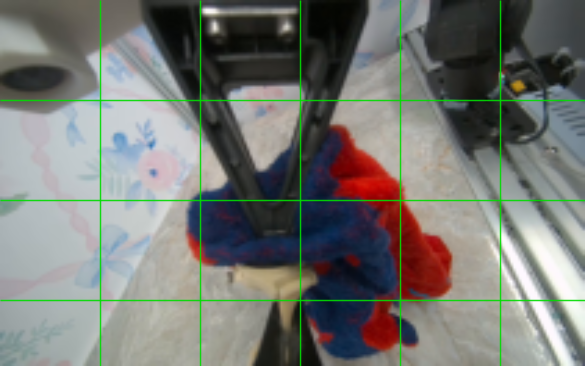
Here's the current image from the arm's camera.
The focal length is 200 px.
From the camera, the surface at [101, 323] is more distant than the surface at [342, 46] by 16.3 inches.
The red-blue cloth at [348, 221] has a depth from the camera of 2.6 inches.
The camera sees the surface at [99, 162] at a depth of 20.9 inches.
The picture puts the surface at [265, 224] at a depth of 3.1 inches.
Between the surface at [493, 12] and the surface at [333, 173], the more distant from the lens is the surface at [493, 12].
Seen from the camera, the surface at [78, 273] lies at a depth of 18.2 inches.
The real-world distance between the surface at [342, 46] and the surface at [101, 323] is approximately 27.5 inches.
